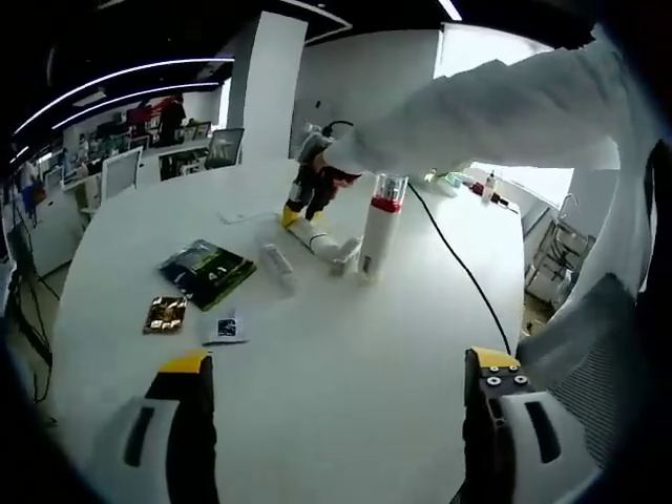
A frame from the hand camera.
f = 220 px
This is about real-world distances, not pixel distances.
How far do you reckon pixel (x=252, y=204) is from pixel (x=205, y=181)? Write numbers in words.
Three hundred forty-two millimetres.
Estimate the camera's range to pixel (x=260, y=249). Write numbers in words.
Three hundred seventy-nine millimetres.
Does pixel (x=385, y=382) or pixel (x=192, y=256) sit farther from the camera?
Pixel (x=192, y=256).
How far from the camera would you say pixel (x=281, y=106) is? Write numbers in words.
Two thousand four hundred fifty-seven millimetres.
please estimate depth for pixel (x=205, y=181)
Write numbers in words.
Six hundred eighty-seven millimetres.
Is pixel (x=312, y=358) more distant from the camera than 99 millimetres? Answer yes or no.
Yes.
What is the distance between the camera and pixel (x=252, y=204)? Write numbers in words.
Five hundred forty millimetres.
